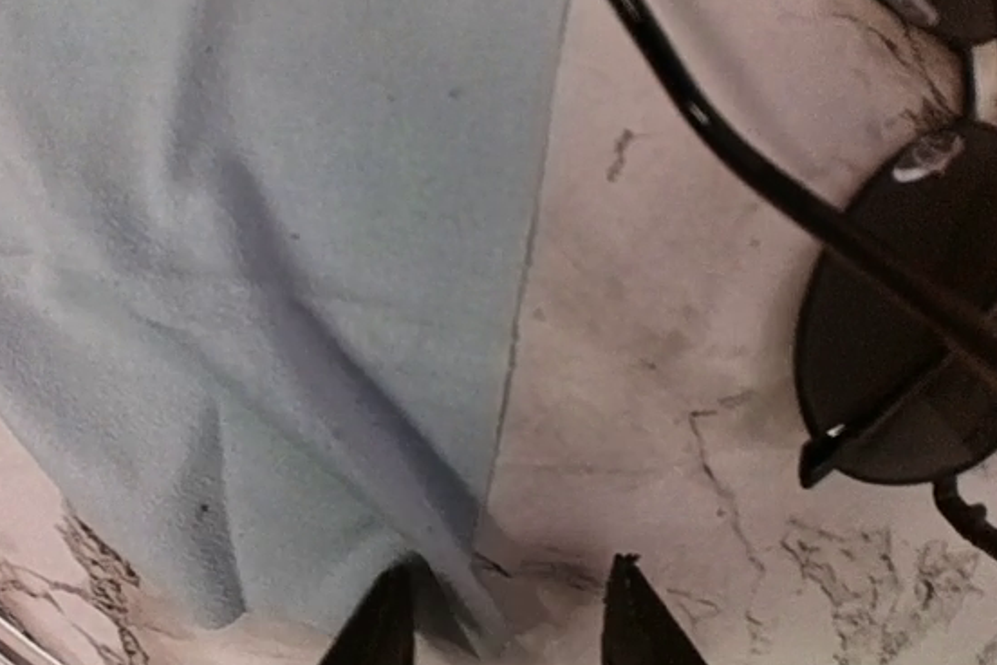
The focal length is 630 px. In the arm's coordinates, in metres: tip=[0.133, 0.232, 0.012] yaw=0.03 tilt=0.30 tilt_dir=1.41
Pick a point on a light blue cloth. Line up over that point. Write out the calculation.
Light blue cloth: pixel (244, 87)
Going straight down, the gripper lands at: (505, 589)
Error right in the picture ≈ -0.037 m
Error up in the picture ≈ 0.080 m
Picture right, in the arm's axes = (cos(yaw), sin(yaw)) = (cos(0.03), sin(0.03)) = (1.000, 0.030)
Picture up, in the arm's axes = (-sin(yaw), cos(yaw)) = (-0.030, 1.000)
Move = error right · picture right + error up · picture up = -0.037 · (1.000, 0.030) + 0.080 · (-0.030, 1.000) = (-0.039, 0.079) m
New position = tip + move = (0.133, 0.232) + (-0.039, 0.079) = (0.094, 0.311) m
Distance to move = √((-0.039)² + 0.079²) = 0.088 m
Lined up already (within 0.02 m)? 0.088 ≥ 0.02, so no
